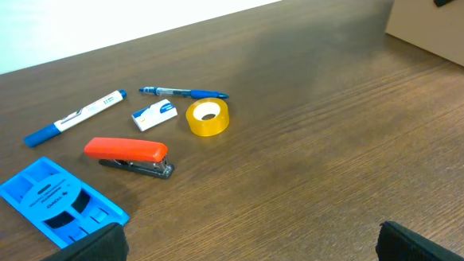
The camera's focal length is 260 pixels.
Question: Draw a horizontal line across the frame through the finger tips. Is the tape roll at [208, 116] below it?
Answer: no

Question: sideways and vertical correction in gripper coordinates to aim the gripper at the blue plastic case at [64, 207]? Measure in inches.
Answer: left: 6.8 in / down: 3.3 in

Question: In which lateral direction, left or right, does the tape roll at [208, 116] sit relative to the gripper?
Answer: left

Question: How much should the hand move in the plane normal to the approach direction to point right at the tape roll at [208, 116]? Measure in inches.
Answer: left: 2.3 in / down: 1.6 in

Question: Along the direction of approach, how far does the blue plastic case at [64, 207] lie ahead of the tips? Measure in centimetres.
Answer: ~11.4 cm

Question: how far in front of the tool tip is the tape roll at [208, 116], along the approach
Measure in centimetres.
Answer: ~23.9 cm

